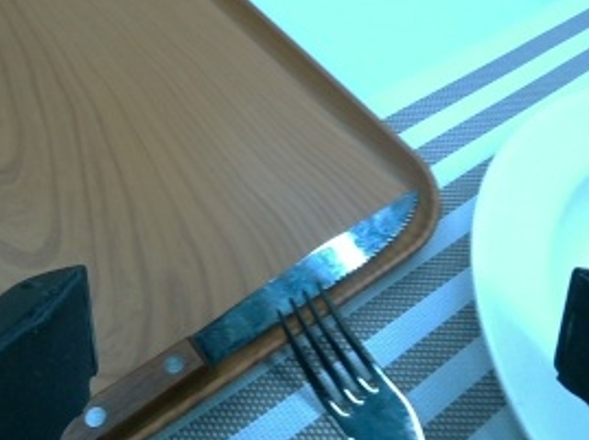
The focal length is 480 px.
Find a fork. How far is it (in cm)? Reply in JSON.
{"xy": [364, 401], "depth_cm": 15.8}
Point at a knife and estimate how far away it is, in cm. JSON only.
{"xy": [110, 427], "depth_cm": 14.1}
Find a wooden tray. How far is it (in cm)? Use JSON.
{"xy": [99, 128], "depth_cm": 21.3}
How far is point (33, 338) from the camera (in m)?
0.07
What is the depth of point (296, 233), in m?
0.19
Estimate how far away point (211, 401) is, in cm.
15.8
